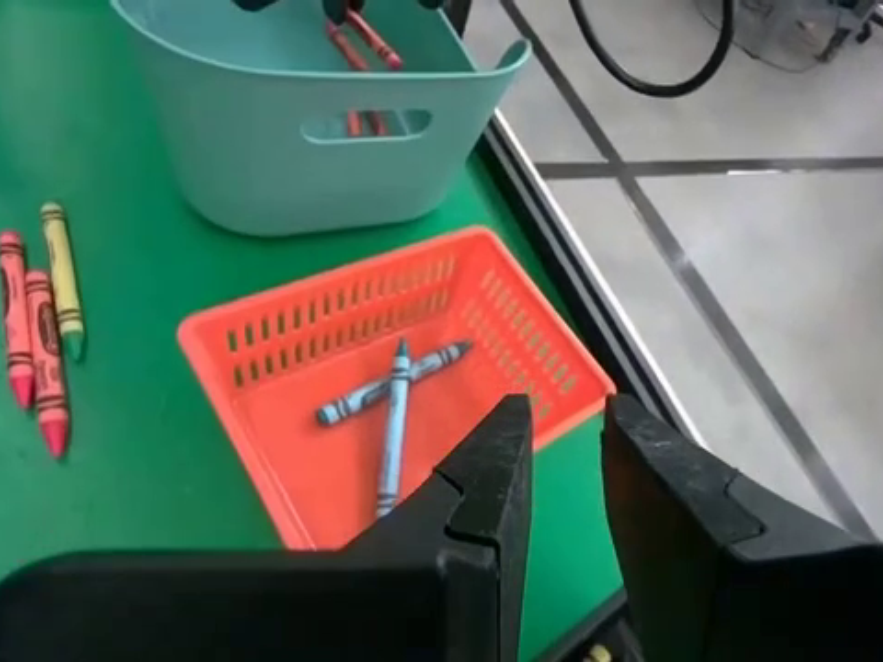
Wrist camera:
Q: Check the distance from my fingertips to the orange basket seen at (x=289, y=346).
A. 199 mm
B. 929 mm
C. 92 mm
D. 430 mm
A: A. 199 mm
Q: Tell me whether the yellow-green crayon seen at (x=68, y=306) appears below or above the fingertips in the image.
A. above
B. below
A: A. above
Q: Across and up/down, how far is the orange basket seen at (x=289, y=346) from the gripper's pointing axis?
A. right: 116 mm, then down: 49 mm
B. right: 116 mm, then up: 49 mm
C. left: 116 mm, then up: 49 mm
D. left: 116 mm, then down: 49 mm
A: D. left: 116 mm, then down: 49 mm
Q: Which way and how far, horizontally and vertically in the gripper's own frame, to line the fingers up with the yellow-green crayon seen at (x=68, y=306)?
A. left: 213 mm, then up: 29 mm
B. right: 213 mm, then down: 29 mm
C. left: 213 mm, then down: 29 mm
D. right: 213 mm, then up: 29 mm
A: C. left: 213 mm, then down: 29 mm
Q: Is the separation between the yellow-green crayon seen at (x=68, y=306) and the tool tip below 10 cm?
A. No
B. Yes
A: A. No
